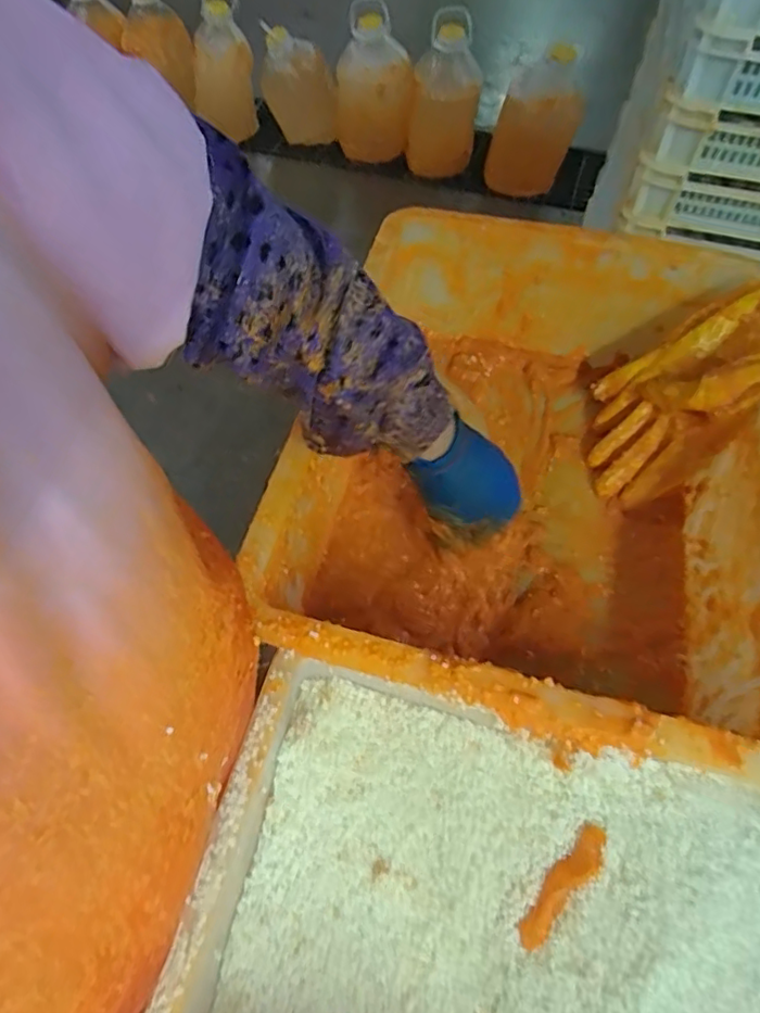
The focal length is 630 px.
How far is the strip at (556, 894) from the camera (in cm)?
40.0
